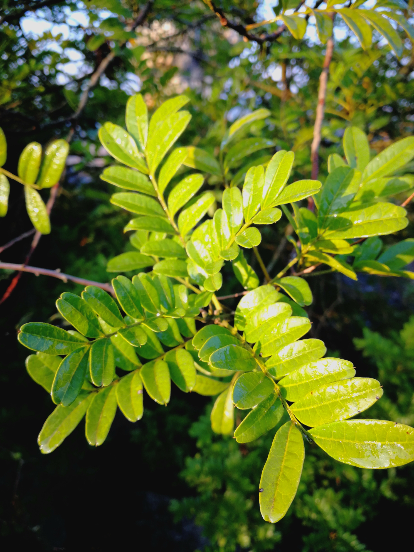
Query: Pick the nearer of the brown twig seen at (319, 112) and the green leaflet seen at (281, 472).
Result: Closer: the green leaflet
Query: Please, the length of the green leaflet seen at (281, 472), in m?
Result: It's 0.028 meters long.
